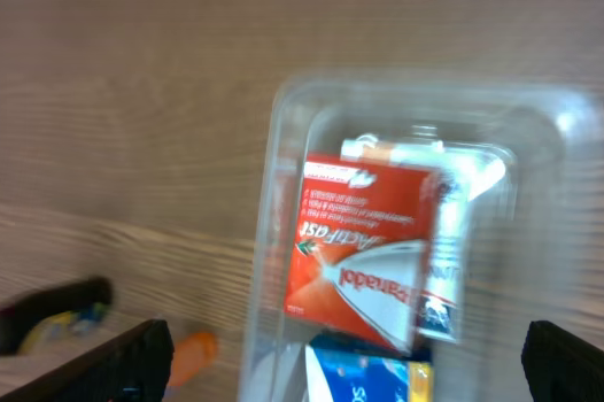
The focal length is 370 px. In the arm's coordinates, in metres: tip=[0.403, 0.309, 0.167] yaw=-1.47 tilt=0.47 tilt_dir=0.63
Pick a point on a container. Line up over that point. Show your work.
Container: at (535, 121)
Spot straight below the gripper: (389, 272)
Gap right in the picture ≈ 0.080 m
Gap up in the picture ≈ 0.083 m
Picture right, in the arm's axes = (cos(yaw), sin(yaw)) = (cos(-1.47), sin(-1.47)) = (0.101, -0.995)
Picture up, in the arm's axes = (-sin(yaw), cos(yaw)) = (0.995, 0.101)
Move = gap right · picture right + gap up · picture up = 0.080 · (0.101, -0.995) + 0.083 · (0.995, 0.101) = (0.091, -0.071) m
Target = tip + move = (0.403, 0.309) + (0.091, -0.071) = (0.494, 0.238) m
Length of the move = √(0.091² + (-0.071)²) = 0.115 m
Lined up already (within 0.02 m)? 0.115 ≥ 0.02, so no
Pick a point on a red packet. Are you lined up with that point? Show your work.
Red packet: at (366, 201)
Spot straight below the gripper: (389, 272)
Gap right in the picture ≈ -0.012 m
Gap up in the picture ≈ 0.034 m
Picture right, in the arm's axes = (cos(yaw), sin(yaw)) = (cos(-1.47), sin(-1.47)) = (0.101, -0.995)
Picture up, in the arm's axes = (-sin(yaw), cos(yaw)) = (0.995, 0.101)
Move = gap right · picture right + gap up · picture up = -0.012 · (0.101, -0.995) + 0.034 · (0.995, 0.101) = (0.033, 0.015) m
Target = tip + move = (0.403, 0.309) + (0.033, 0.015) = (0.436, 0.324) m
Length of the move = √(0.033² + 0.015²) = 0.036 m
Lined up (within 0.02 m)? 0.036 ≥ 0.02, so no
